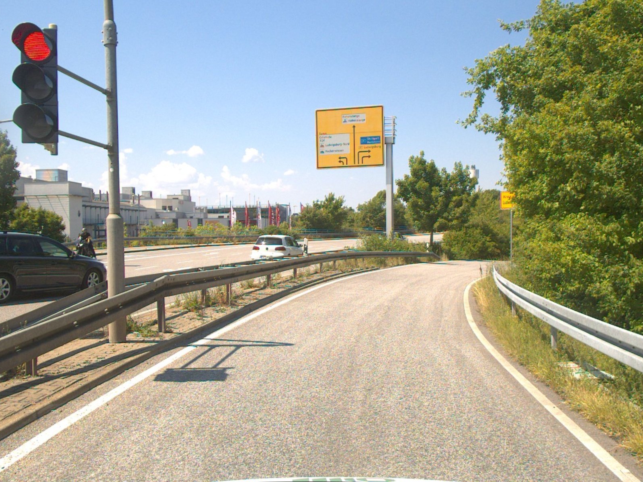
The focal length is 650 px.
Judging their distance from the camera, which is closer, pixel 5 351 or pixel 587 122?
pixel 5 351

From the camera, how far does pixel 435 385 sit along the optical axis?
707 centimetres

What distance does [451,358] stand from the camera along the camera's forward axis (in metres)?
8.65

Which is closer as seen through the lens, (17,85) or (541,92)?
(17,85)

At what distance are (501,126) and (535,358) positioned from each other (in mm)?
6844

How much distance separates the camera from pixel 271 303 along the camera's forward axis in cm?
1491

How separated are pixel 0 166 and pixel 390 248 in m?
25.8

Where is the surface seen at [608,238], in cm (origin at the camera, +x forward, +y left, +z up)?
(915, -401, 3)

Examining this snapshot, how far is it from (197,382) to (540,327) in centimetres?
578

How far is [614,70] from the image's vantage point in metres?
10.4

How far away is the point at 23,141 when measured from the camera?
258 inches

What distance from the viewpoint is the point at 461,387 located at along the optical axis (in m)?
7.00

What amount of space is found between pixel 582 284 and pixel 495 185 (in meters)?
5.32

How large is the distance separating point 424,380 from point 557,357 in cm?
162

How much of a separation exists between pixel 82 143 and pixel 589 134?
7.06m

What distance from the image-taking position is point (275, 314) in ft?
42.5

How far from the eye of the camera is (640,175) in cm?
956

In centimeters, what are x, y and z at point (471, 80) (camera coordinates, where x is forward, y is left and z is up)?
(1292, -297, 303)

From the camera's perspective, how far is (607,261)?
30.2 feet

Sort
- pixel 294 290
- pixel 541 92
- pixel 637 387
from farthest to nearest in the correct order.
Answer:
1. pixel 294 290
2. pixel 541 92
3. pixel 637 387

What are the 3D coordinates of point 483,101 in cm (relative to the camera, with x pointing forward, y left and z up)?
(1354, -336, 276)

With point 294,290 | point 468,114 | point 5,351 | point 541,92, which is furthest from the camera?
point 294,290
